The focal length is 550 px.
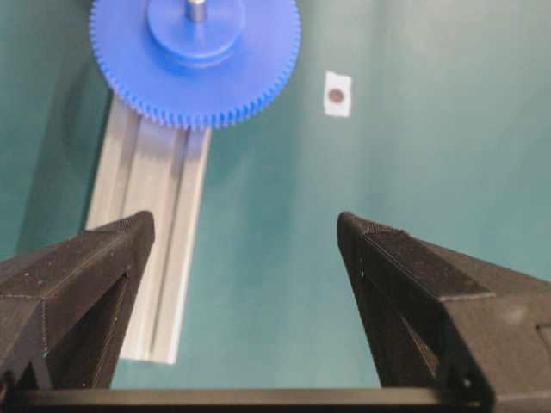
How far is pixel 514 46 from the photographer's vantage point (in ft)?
1.361

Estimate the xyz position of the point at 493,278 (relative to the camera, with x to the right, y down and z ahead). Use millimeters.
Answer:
(44, 15, 106)

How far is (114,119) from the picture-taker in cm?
33.7

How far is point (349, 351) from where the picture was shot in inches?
12.99

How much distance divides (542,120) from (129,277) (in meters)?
0.357

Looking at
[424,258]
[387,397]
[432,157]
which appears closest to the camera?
[387,397]

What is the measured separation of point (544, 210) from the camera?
374mm

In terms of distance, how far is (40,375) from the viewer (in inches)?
3.57

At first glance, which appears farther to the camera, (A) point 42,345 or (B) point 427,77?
(B) point 427,77

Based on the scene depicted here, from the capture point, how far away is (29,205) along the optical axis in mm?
337

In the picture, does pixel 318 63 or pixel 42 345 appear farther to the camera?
pixel 318 63

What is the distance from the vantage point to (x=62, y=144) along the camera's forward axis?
1.153 feet

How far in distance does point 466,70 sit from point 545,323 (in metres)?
0.347

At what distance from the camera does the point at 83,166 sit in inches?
13.72

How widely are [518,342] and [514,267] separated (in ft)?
0.972

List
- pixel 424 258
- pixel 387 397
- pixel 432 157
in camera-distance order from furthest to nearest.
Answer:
pixel 432 157, pixel 424 258, pixel 387 397

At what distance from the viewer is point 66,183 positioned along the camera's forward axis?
1.128 ft

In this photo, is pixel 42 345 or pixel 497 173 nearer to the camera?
pixel 42 345

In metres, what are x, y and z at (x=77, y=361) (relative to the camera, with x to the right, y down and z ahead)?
(-0.043, 0.036, 0.125)

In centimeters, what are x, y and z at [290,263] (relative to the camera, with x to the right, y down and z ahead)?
(1.6, 3.8, 34.3)

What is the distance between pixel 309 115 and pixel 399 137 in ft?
0.212

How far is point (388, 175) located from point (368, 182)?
1.5 cm

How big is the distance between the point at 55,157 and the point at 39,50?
0.080 metres
